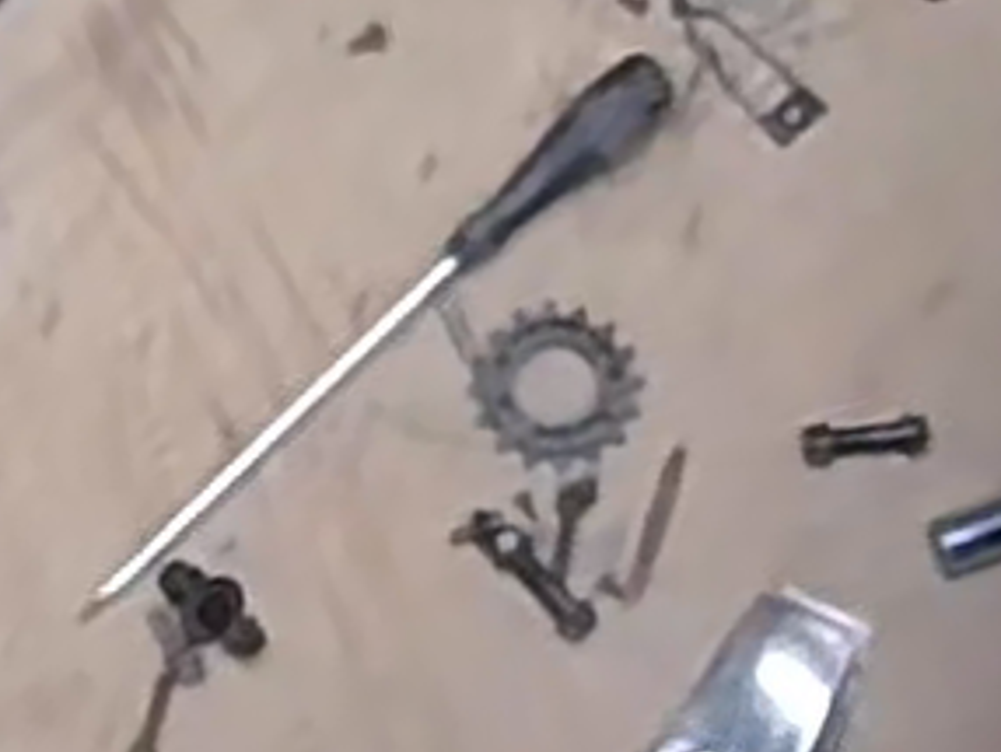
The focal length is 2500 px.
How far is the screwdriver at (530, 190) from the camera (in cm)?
96.6
